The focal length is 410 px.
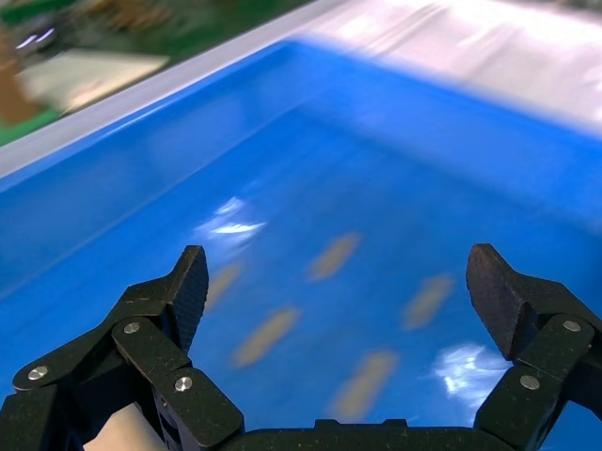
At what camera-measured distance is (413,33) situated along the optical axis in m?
0.532

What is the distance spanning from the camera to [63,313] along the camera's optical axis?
258 mm

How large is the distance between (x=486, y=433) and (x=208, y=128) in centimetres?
33.6

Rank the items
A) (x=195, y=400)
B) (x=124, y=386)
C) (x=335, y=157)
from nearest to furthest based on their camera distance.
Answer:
1. (x=195, y=400)
2. (x=124, y=386)
3. (x=335, y=157)

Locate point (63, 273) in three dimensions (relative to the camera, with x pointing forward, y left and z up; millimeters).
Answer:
(279, 161, -33)

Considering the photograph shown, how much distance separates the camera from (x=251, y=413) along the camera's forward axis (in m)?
0.215

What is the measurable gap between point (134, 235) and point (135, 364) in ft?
0.748

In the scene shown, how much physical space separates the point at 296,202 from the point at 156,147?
12.0 cm

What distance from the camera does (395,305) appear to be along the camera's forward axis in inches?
10.21

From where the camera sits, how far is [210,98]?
0.352 meters

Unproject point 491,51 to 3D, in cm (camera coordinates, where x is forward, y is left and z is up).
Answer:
(49.9, -23.5, 21.5)

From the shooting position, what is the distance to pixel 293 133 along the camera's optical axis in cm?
38.9

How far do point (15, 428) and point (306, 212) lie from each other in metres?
0.253

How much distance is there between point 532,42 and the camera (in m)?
0.516

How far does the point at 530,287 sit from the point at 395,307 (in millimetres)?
144

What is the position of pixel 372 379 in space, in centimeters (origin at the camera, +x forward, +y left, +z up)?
(22.7, -4.0, -8.6)

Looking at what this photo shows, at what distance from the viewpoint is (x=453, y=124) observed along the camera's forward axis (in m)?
0.349

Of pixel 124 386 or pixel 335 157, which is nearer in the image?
pixel 124 386

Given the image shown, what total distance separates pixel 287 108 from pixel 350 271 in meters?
0.208

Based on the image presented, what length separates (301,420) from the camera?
0.697 feet

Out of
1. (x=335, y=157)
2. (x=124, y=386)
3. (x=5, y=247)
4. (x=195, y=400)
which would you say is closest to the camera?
(x=195, y=400)

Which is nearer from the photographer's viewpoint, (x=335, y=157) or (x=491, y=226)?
(x=491, y=226)

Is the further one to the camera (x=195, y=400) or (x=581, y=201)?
(x=581, y=201)
